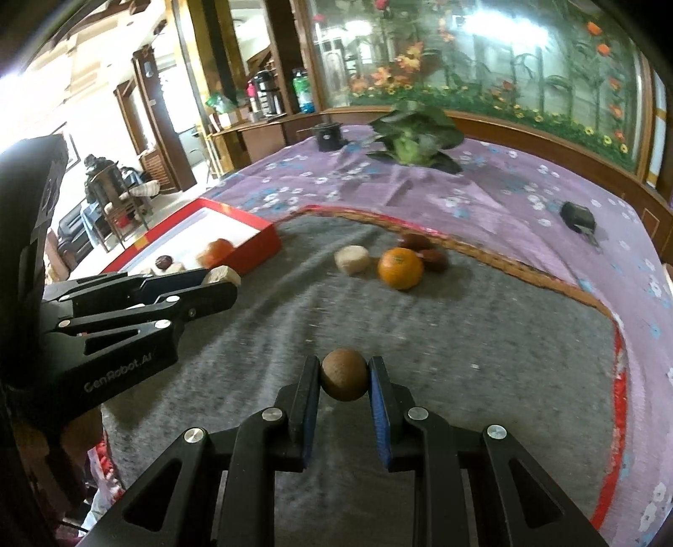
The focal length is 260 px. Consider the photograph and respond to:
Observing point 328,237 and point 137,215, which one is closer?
point 328,237

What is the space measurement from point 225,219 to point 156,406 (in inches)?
11.02

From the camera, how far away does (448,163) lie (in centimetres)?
36.3

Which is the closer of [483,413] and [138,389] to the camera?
[483,413]

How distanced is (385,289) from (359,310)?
1.15 inches

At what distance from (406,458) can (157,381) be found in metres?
0.210

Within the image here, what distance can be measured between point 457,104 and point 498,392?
133.4 cm

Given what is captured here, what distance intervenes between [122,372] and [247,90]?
2256mm

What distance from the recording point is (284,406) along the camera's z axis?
0.081 meters

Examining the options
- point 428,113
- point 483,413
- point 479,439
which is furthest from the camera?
point 428,113

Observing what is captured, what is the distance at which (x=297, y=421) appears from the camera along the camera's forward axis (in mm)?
72

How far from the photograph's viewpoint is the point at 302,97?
119.6 centimetres

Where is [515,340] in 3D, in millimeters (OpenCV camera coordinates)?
(129, 30, 157)

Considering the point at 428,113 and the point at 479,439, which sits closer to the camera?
the point at 479,439

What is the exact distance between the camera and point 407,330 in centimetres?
18.1

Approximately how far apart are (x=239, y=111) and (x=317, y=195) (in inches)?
76.23

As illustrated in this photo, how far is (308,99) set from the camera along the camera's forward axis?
120.3cm

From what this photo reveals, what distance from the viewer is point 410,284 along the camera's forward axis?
7.76 inches

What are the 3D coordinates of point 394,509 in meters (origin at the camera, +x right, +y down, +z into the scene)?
(0.030, 0.114, 0.104)

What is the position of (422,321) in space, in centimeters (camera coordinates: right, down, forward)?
(6.1, 1.6, 18.3)

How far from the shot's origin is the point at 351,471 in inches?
4.84

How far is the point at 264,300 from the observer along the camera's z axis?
0.217 metres

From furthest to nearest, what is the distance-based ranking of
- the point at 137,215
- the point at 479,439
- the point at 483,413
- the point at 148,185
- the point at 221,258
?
1. the point at 137,215
2. the point at 148,185
3. the point at 221,258
4. the point at 483,413
5. the point at 479,439
